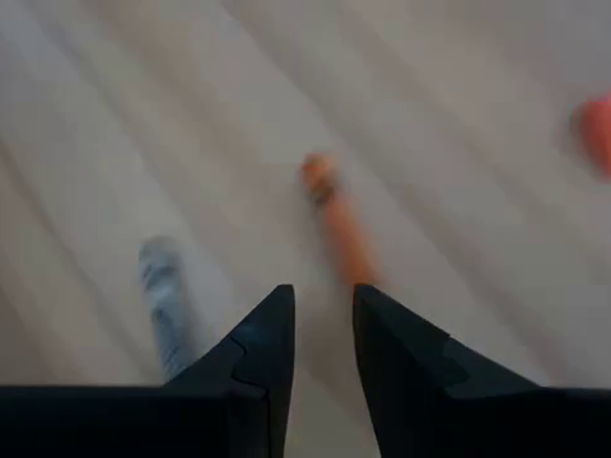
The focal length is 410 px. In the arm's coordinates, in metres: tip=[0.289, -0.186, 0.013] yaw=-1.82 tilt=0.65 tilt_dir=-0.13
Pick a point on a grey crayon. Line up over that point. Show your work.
Grey crayon: at (167, 305)
Spot straight below the gripper: (325, 307)
Error right in the image ~ -0.049 m
Error up in the image ~ 0.001 m
Image right, in the arm's axes = (cos(yaw), sin(yaw)) = (cos(-1.82), sin(-1.82)) = (-0.247, -0.969)
Image up, in the arm's axes = (-sin(yaw), cos(yaw)) = (0.969, -0.247)
Move = error right * image right + error up * image up = -0.049 * (-0.247, -0.969) + 0.001 * (0.969, -0.247) = (0.013, 0.047) m
Target = tip + move = (0.289, -0.186) + (0.013, 0.047) = (0.302, -0.139) m
Length of the move = sqrt(0.013**2 + 0.047**2) = 0.049 m
Lined up already (within 0.02 m)? 0.049 >= 0.02, so no
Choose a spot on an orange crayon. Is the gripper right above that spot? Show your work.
Orange crayon: at (339, 223)
Spot straight below the gripper: (325, 307)
Error right in the image ~ 0.005 m
Error up in the image ~ 0.026 m
Image right, in the arm's axes = (cos(yaw), sin(yaw)) = (cos(-1.82), sin(-1.82)) = (-0.247, -0.969)
Image up, in the arm's axes = (-sin(yaw), cos(yaw)) = (0.969, -0.247)
Move = error right * image right + error up * image up = 0.005 * (-0.247, -0.969) + 0.026 * (0.969, -0.247) = (0.024, -0.011) m
Target = tip + move = (0.289, -0.186) + (0.024, -0.011) = (0.313, -0.197) m
Length of the move = sqrt(0.024**2 + (-0.011)**2) = 0.026 m
Lined up (within 0.02 m)? 0.026 >= 0.02, so no
